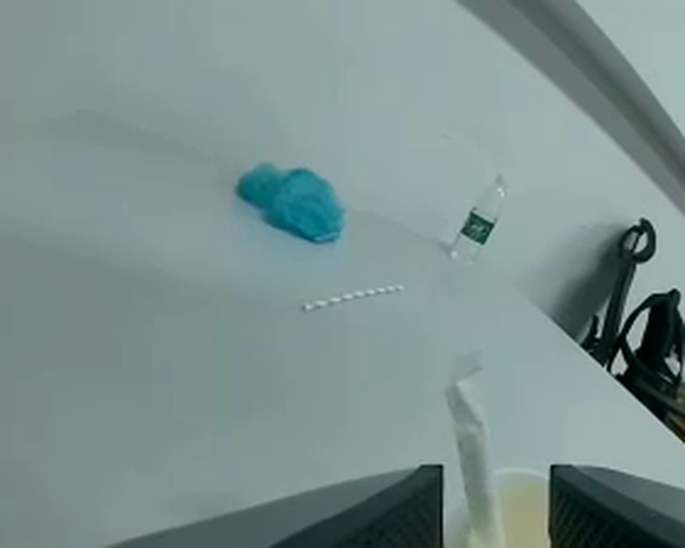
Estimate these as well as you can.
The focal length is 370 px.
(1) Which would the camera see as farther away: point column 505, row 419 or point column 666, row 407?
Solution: Point column 666, row 407
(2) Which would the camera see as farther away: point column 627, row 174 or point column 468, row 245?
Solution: Point column 627, row 174
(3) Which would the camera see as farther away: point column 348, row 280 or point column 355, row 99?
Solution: Point column 355, row 99
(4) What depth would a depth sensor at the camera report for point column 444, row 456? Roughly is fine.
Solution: 0.26 metres
